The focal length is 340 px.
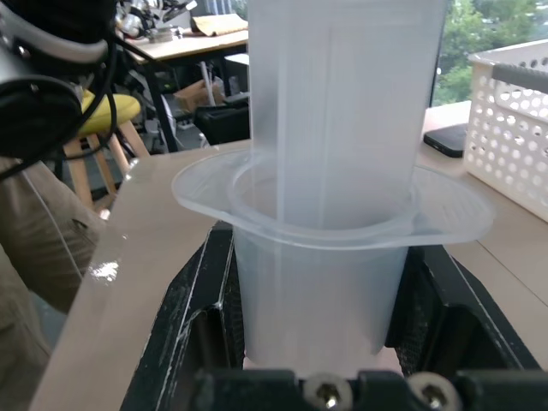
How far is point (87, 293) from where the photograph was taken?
0.921 feet

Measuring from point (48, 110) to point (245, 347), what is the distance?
19.7cm

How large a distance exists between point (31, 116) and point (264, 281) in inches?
7.89

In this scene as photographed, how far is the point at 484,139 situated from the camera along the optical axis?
336 mm

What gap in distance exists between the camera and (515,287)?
23.7 centimetres

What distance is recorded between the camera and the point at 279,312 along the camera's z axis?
0.068 m

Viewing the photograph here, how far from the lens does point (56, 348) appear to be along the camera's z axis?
237mm

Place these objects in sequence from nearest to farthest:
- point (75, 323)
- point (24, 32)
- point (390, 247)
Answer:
1. point (390, 247)
2. point (24, 32)
3. point (75, 323)

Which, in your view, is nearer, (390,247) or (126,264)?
(390,247)

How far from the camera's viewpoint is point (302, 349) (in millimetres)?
73

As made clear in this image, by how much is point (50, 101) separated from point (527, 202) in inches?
14.83

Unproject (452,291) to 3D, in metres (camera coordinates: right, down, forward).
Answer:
(0.034, 0.016, 0.061)

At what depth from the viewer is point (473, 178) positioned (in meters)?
0.360

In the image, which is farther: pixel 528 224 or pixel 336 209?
pixel 528 224

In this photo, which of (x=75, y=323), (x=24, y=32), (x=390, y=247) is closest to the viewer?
(x=390, y=247)

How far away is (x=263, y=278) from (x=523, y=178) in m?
0.327

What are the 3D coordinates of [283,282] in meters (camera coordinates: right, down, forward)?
(0.003, 0.014, 0.064)

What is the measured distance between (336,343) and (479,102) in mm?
343

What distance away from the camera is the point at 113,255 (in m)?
0.318

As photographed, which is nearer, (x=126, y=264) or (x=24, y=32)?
(x=24, y=32)

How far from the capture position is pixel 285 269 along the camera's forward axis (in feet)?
0.205

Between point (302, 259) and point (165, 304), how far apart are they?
2.6cm

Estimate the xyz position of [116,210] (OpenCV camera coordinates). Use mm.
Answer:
(-175, 5, 389)
